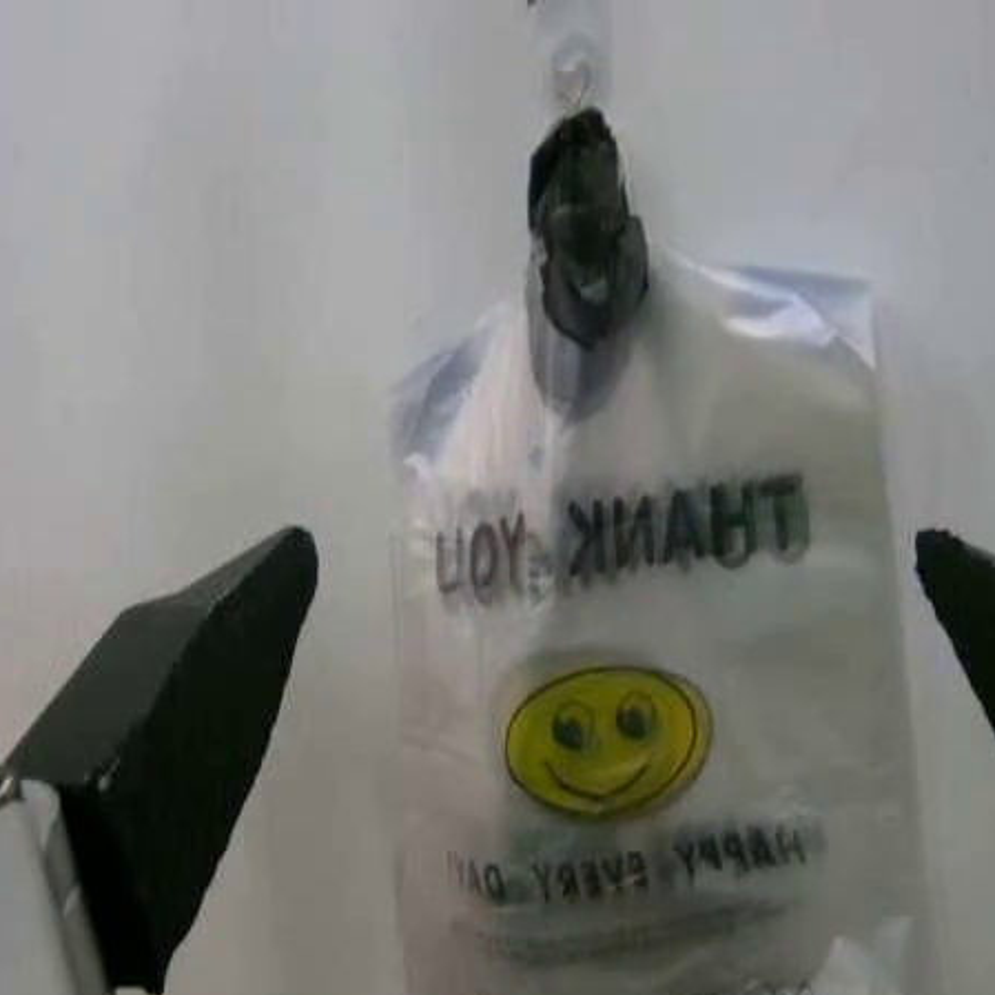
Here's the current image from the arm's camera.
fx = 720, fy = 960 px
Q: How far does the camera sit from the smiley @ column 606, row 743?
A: Maybe 38.2 centimetres.
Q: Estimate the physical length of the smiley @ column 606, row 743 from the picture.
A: 10.9 centimetres end to end.
